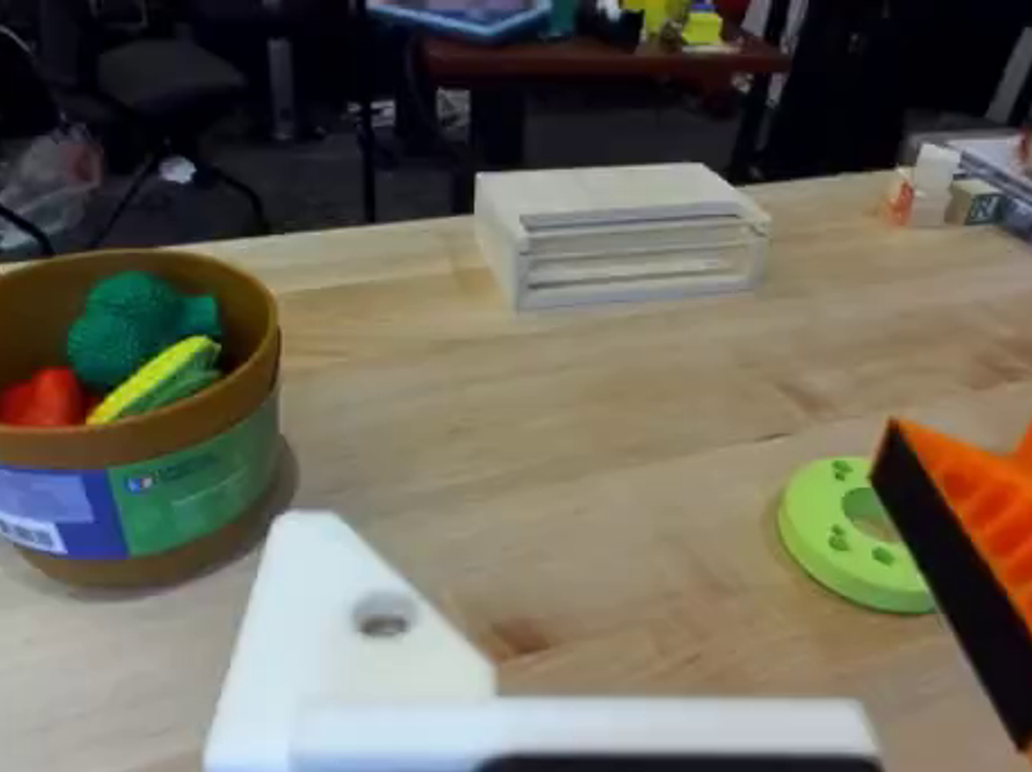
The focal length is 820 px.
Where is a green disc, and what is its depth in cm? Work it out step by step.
Position in the image: (845, 545)
Edges: (809, 466), (875, 607)
Apparent span = √((875 − 809)² + (607 − 466)²) = 156 px
True span ≈ 7.5 cm
Distance from the camera = focal length × true span ÷ apparent span = 820 × 7.5 ÷ 156 = 39.4 cm
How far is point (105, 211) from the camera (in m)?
2.570
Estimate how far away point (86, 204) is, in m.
2.560
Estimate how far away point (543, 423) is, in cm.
45.9
